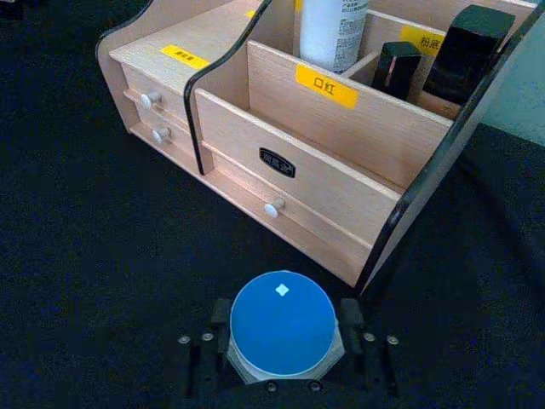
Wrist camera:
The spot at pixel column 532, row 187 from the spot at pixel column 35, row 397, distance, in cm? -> 40.3 centimeters
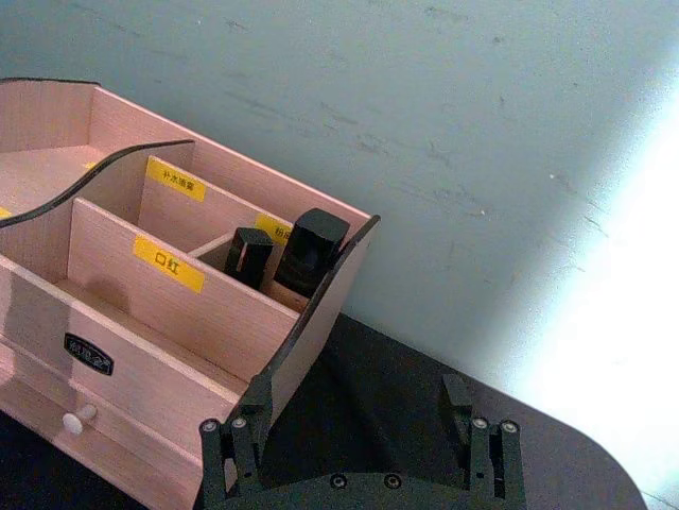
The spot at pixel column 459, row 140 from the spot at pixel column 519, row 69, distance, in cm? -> 7.0 centimeters
